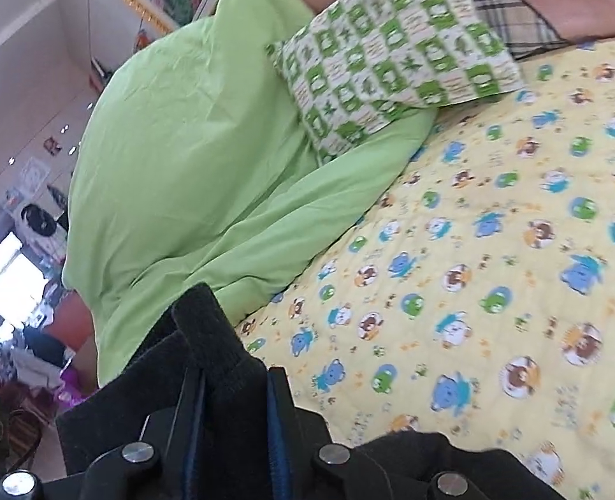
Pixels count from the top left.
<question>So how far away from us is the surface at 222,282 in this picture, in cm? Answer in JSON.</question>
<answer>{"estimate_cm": 56.5}</answer>
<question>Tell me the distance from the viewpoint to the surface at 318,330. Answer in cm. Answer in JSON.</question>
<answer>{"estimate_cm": 42.8}</answer>
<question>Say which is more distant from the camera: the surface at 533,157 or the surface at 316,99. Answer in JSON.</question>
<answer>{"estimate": "surface at 316,99"}</answer>
